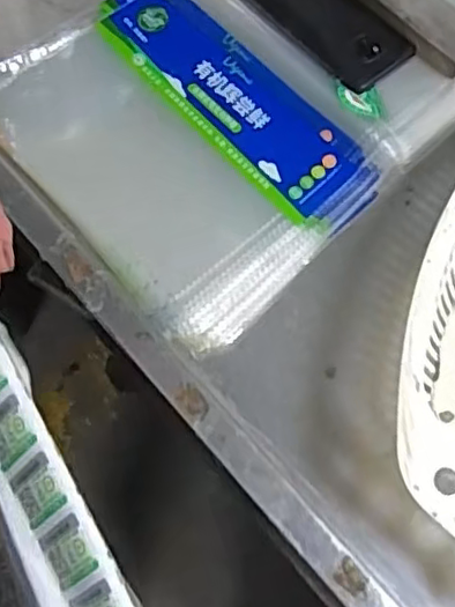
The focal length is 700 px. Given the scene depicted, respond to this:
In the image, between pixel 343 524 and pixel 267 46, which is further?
pixel 267 46

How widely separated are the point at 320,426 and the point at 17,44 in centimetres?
38.8

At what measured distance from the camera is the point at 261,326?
0.500m

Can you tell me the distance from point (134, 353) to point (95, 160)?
0.171m

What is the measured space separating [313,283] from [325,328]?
0.033 metres

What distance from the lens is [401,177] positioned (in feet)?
1.758

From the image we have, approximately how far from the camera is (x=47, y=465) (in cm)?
23.3

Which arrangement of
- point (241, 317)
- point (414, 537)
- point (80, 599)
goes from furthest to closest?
point (241, 317), point (414, 537), point (80, 599)

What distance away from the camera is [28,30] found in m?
0.573

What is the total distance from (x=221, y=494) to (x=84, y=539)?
0.990m

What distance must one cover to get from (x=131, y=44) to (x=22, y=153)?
12.4 centimetres

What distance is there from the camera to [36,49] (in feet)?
1.823

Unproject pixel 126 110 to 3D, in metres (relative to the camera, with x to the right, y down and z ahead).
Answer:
(-0.080, -0.153, 0.540)

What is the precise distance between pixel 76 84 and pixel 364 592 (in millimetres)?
399

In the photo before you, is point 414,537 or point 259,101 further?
point 259,101

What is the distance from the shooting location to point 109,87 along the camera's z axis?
1.774ft

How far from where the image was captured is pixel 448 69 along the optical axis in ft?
1.809

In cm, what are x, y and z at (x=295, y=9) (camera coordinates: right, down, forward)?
(6.0, -26.0, 58.5)

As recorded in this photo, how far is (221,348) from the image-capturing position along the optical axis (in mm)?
493

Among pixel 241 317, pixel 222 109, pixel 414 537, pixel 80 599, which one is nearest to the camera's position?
pixel 80 599

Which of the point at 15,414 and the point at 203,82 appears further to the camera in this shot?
the point at 203,82

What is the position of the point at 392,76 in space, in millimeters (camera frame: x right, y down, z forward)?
(138, -189, 557)

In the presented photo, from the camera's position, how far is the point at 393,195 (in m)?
0.527
